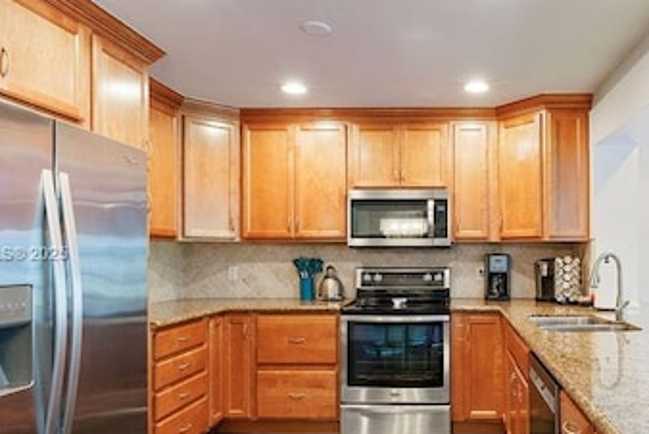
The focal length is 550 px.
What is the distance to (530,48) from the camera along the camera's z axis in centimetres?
272

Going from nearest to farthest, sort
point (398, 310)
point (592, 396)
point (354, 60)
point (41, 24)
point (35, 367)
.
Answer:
point (592, 396)
point (35, 367)
point (41, 24)
point (354, 60)
point (398, 310)

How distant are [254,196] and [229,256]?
0.62m

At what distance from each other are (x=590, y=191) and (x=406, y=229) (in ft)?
4.25

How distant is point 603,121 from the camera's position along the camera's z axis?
3.17 metres

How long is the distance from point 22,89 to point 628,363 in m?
2.33

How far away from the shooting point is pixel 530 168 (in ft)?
11.9

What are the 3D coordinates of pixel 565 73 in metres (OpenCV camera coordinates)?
(1.42, -0.85, 3.08)

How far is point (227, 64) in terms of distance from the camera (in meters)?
3.27

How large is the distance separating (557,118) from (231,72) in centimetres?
210

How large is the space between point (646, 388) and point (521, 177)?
103 inches

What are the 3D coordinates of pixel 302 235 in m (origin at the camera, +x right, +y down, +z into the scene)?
(-0.13, 0.14, 4.11)

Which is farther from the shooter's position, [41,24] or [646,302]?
[646,302]

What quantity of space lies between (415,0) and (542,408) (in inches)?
66.6

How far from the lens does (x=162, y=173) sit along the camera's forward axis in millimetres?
3745

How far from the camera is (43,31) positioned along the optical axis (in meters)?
2.41

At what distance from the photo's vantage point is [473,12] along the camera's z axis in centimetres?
236

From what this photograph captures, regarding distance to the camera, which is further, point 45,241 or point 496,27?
point 496,27

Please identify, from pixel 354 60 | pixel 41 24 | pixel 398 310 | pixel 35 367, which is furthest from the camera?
pixel 398 310

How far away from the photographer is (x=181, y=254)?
453 cm

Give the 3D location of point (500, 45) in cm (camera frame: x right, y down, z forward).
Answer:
(89, -86, 270)

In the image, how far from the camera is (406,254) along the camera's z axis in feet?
13.8

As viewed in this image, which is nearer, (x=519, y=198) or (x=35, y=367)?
(x=35, y=367)
